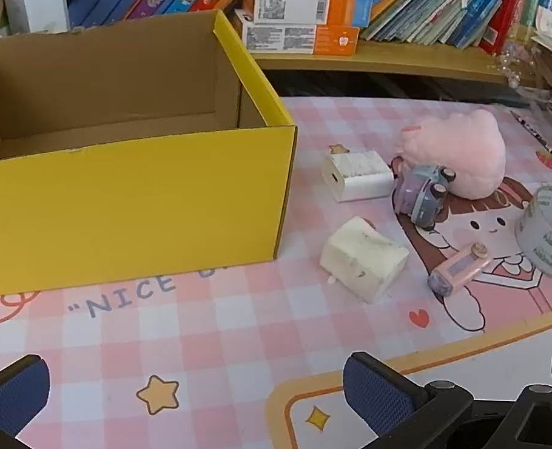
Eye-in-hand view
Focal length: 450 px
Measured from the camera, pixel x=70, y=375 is 0.249 meters away.
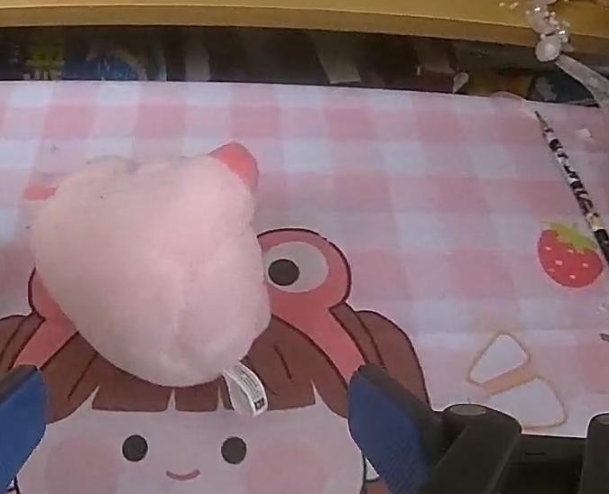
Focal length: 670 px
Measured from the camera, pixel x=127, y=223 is 0.216 meters away.
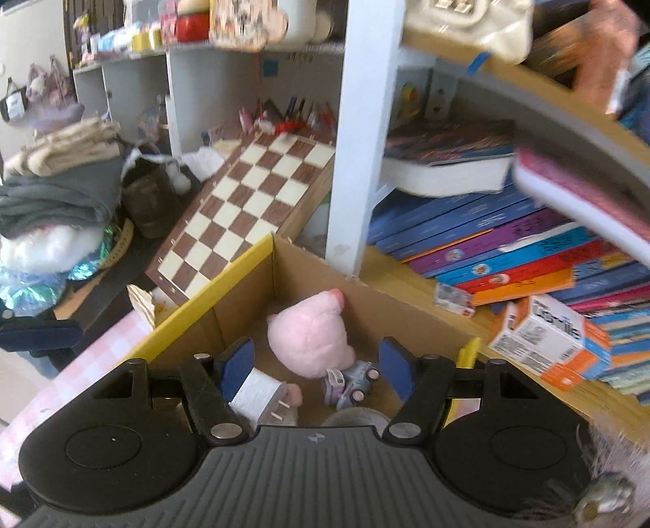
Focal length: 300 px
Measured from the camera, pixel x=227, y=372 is 0.100 meters away.
